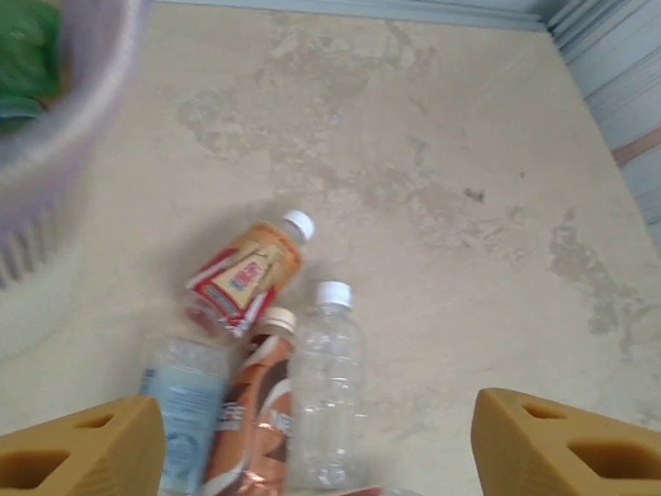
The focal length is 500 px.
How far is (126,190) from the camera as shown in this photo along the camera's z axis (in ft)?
1.404

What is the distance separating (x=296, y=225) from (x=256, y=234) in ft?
0.142

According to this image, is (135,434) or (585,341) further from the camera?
(585,341)

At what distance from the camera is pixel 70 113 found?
0.382ft

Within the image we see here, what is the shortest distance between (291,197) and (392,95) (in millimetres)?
217

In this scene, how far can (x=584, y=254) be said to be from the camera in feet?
2.185

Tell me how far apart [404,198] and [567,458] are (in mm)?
505

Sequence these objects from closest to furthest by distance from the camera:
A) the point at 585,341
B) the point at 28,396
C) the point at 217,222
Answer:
the point at 28,396 < the point at 217,222 < the point at 585,341

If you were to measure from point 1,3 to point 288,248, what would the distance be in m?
0.253

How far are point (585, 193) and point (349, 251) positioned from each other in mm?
411

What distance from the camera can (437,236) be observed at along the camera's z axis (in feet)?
1.853

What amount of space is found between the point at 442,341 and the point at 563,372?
16.8 cm

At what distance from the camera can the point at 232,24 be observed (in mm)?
547

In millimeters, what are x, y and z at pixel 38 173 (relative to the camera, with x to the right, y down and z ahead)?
(-70, -18, 114)

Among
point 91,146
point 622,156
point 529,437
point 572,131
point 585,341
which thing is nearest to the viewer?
point 529,437

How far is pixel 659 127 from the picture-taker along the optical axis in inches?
30.79

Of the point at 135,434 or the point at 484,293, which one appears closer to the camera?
the point at 135,434

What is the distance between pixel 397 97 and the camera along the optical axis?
0.619m

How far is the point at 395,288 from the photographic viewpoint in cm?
51.5

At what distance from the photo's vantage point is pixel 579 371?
0.587 metres

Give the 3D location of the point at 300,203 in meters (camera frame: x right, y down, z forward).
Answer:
(-0.031, -0.045, 0.501)

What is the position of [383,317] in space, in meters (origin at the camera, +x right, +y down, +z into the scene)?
(0.052, 0.069, 0.497)
